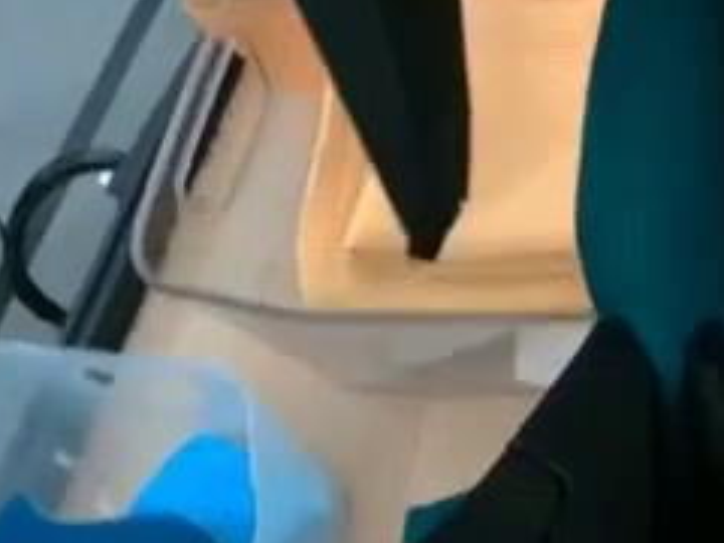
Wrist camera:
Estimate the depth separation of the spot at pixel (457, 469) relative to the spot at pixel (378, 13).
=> 0.260 metres
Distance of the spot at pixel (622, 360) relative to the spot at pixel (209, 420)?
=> 0.310 metres
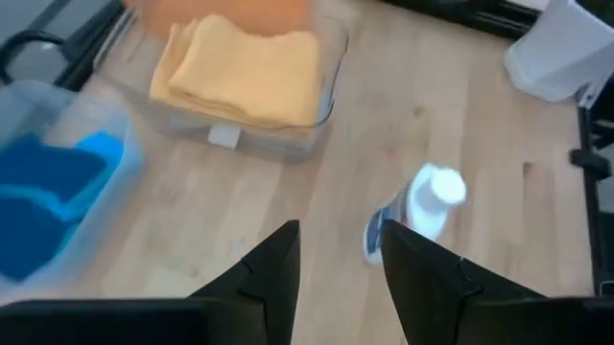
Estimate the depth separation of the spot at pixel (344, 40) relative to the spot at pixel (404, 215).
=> 0.256 metres
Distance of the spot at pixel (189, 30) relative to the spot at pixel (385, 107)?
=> 0.282 metres
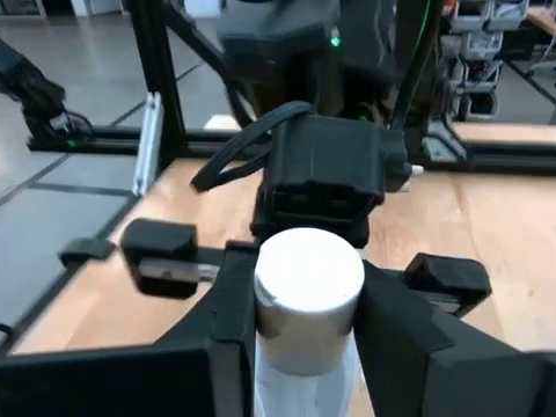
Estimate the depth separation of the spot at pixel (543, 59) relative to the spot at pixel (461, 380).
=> 3.893 metres
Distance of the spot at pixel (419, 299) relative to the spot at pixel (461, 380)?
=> 0.023 metres
